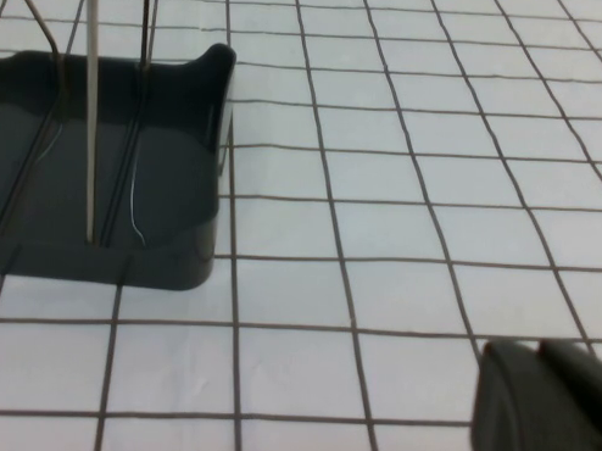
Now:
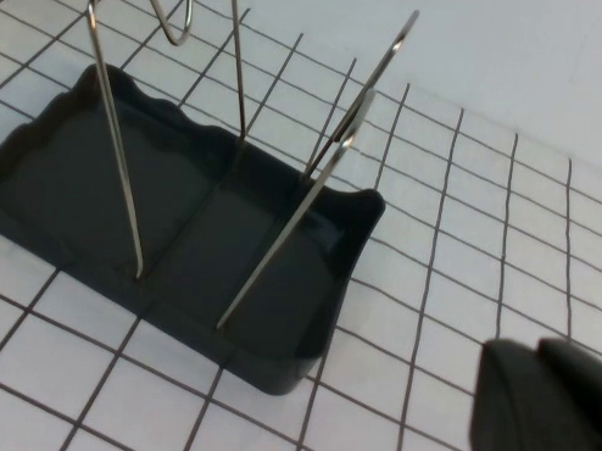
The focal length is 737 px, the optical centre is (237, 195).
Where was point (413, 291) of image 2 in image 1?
[306, 133]
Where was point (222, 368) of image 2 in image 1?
[120, 286]
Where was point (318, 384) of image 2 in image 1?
[236, 259]
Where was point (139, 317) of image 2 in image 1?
[2, 274]
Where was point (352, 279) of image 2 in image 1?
[236, 146]
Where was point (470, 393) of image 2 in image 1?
[402, 201]
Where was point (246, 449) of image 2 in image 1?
[176, 353]
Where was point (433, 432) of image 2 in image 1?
[377, 253]
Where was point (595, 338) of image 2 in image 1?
[508, 103]
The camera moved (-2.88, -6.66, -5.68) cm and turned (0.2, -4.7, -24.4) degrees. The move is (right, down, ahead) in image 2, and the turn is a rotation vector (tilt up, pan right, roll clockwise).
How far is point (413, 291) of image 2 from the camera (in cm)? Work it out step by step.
In image 1: (306, 133)
Lens distortion: small
Corrected for the turn = (306, 133) rotated by (-0.2, 4.7, 24.4) degrees = (385, 182)
Shift in y = 182 - 291 = -109 px
Pixels from centre = 182 - 195 = -13 px
Depth = (focal length * move down - pixels from centre * move ahead) / shift = (737 * (-6.66) - (-13) * (-5.68)) / (-109) = (-4908.42 - 73.84) / (-109) = -4982.26 / (-109) = 45.7 cm
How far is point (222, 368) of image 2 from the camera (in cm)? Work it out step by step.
In image 1: (120, 286)
Lens distortion: small
Corrected for the turn = (120, 286) rotated by (-0.2, 4.7, 24.4) degrees = (152, 244)
Shift in y = 244 - 368 = -124 px
Pixels from centre = 244 - 195 = 49 px
Depth = (focal length * move down - pixels from centre * move ahead) / shift = (737 * (-6.66) - 49 * (-5.68)) / (-124) = (-4908.42 - (-278.32)) / (-124) = -4630.1 / (-124) = 37.3 cm
